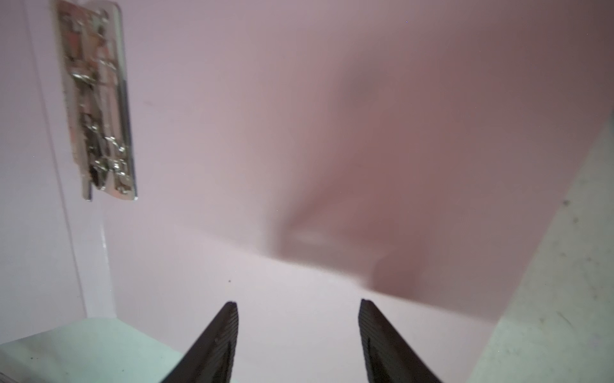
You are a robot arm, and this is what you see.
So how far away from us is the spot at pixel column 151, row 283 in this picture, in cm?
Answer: about 15.5 cm
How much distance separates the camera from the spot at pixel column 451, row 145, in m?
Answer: about 0.083 m
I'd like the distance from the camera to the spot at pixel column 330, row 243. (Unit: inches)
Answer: about 4.3 in
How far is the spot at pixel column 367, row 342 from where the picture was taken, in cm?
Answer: about 8.4 cm
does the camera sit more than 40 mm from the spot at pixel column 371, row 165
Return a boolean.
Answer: true
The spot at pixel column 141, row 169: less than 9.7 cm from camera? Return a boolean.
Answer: false
